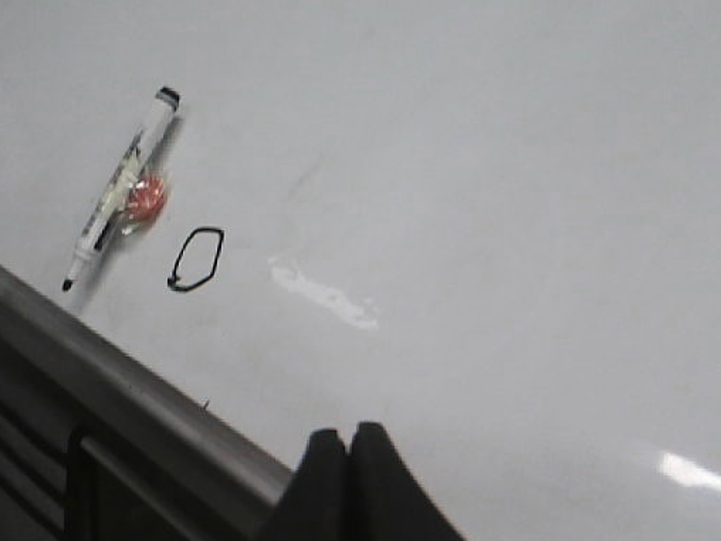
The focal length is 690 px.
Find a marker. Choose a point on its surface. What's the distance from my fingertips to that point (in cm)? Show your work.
Where the fingertips would meet: at (354, 479), depth ≈ 11.7 cm
Marker: at (100, 226), depth ≈ 42.7 cm
Ahead = object depth - fingertip depth = 42.7 - 11.7 = 31.0 cm
Right of the fingertips ≈ -15.4 cm
Down from the fingertips ≈ -7.1 cm
Distance = √(ahead² + right² + down²) = √(31.0² + (-15.4)² + (-7.1)²) = 35.3 cm
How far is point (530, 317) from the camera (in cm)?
31.1
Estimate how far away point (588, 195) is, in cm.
31.5
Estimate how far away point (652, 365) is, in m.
0.282
